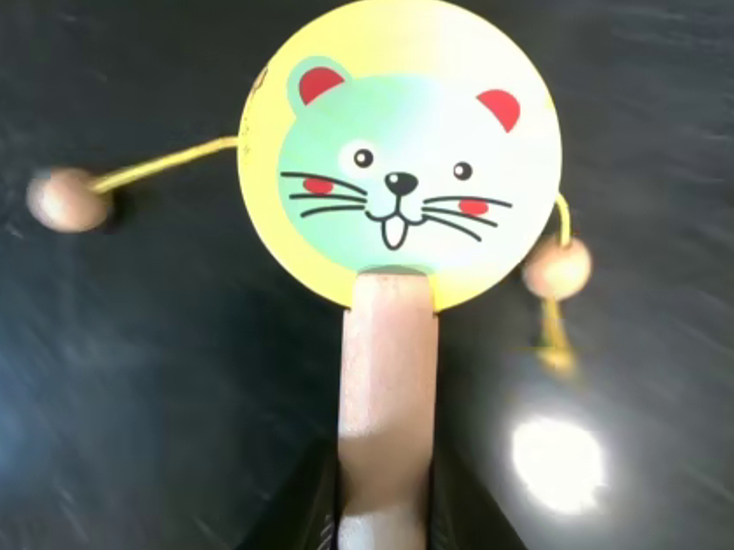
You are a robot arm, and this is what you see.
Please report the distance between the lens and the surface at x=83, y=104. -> 4.3 in or so.
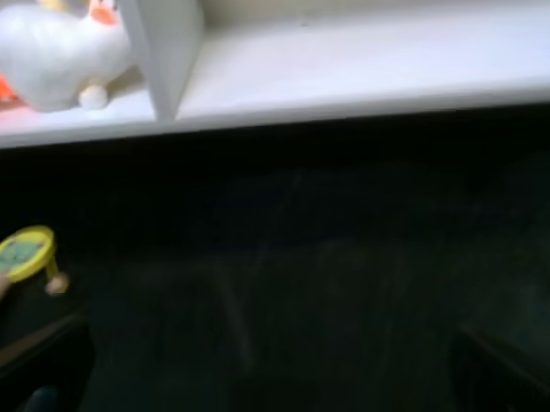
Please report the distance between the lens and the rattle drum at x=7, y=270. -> 11.1 in or so.
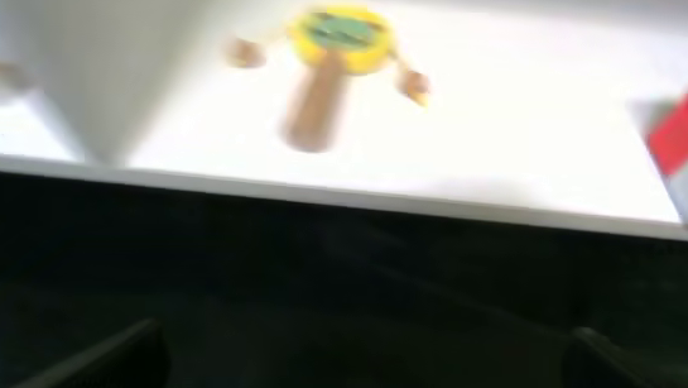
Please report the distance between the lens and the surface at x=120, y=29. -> 8.4 in or so.
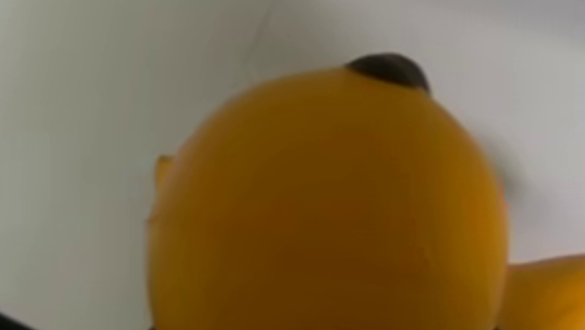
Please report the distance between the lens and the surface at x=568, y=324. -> 5.2 in or so.
